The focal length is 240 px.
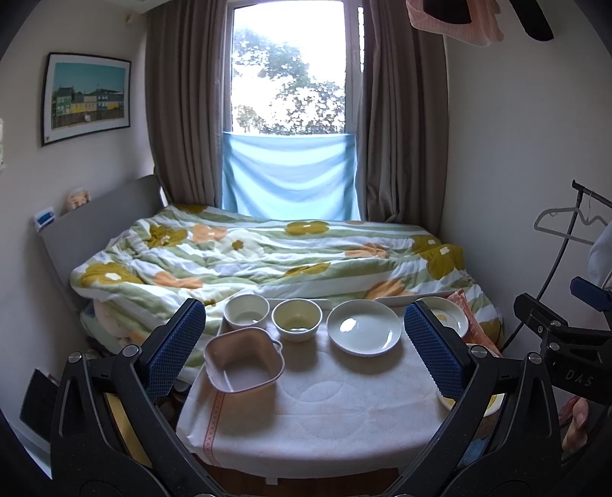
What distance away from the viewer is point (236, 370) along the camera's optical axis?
1.363 feet

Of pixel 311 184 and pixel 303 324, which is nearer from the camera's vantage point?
pixel 303 324

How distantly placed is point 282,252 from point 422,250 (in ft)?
2.50

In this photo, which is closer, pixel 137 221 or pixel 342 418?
pixel 342 418

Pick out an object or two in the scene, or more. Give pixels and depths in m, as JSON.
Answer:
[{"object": "plain white plate", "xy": [364, 327], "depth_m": 0.536}, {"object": "pink square bowl", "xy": [243, 361], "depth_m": 0.438}, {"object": "cloth-covered table", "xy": [325, 401], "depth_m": 0.357}, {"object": "pale yellow bowl", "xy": [297, 319], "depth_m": 0.549}, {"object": "flowered quilt", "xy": [268, 256], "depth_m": 1.171}, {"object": "white bowl", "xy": [247, 312], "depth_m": 0.569}]

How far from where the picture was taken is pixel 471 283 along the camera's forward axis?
860 mm

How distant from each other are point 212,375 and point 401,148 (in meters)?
1.49

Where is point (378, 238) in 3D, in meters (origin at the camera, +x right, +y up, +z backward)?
(0.406, -0.023, -1.283)

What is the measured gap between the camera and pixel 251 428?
0.982ft

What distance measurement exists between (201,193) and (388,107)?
4.659 ft

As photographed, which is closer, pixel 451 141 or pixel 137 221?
pixel 137 221

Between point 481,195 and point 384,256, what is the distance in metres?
0.65

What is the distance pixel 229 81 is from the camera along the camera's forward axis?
1.38 meters

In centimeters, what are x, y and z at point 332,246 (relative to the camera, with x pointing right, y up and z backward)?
(14.2, -6.2, -125.2)

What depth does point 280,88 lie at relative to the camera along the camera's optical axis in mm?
1460

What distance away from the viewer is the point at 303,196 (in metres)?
1.73

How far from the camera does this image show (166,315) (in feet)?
2.19

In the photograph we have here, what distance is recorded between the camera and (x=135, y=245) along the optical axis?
1.01 metres
